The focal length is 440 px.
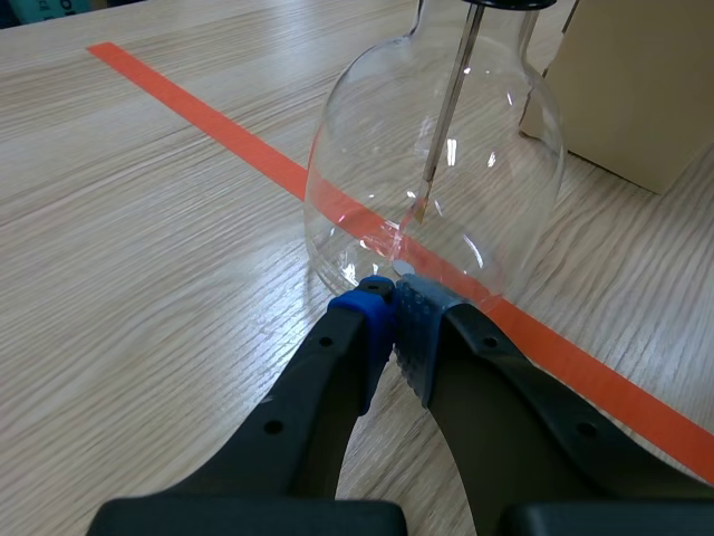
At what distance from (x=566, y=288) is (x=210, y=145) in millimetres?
206

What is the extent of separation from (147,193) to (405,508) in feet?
0.613

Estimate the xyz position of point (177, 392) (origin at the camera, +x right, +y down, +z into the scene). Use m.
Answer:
(-0.065, 0.041, 0.155)

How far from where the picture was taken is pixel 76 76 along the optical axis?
0.290 m

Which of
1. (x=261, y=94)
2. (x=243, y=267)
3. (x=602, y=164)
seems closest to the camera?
(x=243, y=267)

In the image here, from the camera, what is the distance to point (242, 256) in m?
0.199

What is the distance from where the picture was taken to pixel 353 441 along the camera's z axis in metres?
0.149

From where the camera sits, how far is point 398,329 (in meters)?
0.129

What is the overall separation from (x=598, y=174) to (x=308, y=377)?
26.1cm

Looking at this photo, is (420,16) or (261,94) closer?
(420,16)

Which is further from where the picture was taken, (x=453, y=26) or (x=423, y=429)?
(x=423, y=429)

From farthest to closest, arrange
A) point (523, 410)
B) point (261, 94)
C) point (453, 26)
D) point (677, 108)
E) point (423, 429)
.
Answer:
point (261, 94) → point (677, 108) → point (423, 429) → point (453, 26) → point (523, 410)

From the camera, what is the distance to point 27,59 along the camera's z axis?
0.978ft

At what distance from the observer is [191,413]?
0.150 metres

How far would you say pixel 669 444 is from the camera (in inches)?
6.26

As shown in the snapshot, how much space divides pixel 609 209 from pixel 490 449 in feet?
0.702

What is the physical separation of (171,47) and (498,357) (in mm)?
352

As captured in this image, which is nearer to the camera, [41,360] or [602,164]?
[41,360]

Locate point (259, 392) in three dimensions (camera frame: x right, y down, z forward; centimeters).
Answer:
(-3.6, 4.1, 15.8)

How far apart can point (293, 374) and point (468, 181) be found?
0.297 ft

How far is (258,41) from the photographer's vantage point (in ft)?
1.146

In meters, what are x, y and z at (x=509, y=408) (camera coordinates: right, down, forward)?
(0.027, 0.024, 0.079)

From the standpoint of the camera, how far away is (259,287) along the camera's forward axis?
18.9cm
